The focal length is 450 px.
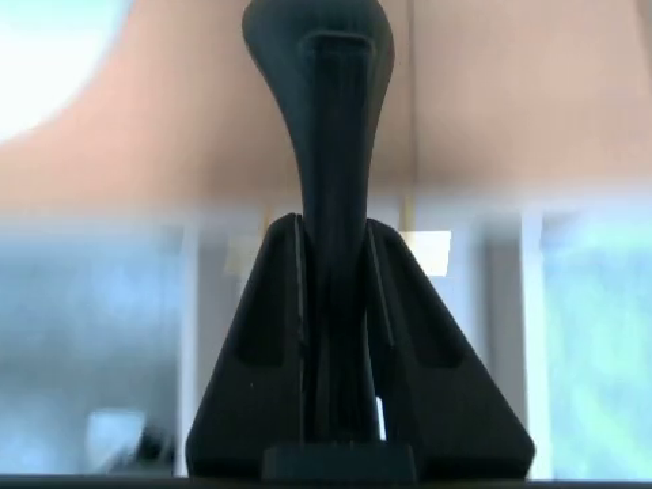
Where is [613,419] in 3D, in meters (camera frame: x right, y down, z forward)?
(0.517, 0.315, 0.829)

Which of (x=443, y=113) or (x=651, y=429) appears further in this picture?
(x=651, y=429)

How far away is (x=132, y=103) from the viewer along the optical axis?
193mm

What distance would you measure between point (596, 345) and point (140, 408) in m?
0.939

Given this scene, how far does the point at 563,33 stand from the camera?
0.175m

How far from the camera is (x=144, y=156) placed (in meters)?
0.190

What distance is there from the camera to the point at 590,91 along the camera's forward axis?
17.1cm

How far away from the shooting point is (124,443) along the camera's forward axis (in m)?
1.000

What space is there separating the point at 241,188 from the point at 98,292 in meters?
0.949

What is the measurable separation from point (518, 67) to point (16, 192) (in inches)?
8.80

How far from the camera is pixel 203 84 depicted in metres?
0.190

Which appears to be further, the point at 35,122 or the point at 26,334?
the point at 26,334

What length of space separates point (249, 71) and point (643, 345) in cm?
88.7

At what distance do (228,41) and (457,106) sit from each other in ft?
0.331

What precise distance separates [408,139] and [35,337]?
1154 mm

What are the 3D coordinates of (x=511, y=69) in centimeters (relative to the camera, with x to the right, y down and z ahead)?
(7.1, -6.7, 17.4)

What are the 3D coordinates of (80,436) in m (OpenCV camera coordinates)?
(-0.583, 0.458, 1.017)

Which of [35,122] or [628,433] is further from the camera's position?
[628,433]

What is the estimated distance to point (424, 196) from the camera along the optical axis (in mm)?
178

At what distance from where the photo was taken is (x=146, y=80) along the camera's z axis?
193mm

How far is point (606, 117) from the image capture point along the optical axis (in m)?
0.171
